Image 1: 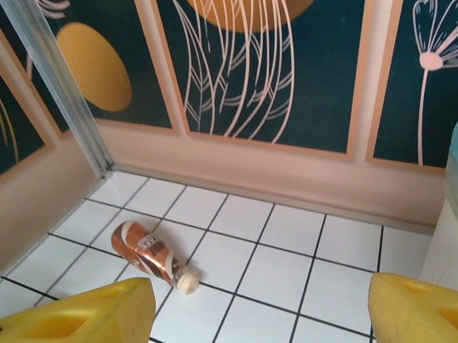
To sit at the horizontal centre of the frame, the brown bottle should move right.
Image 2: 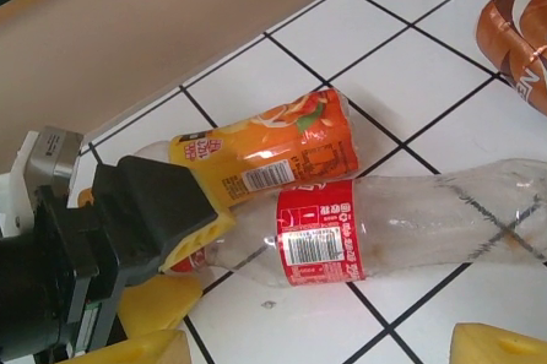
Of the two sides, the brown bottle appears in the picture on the right.
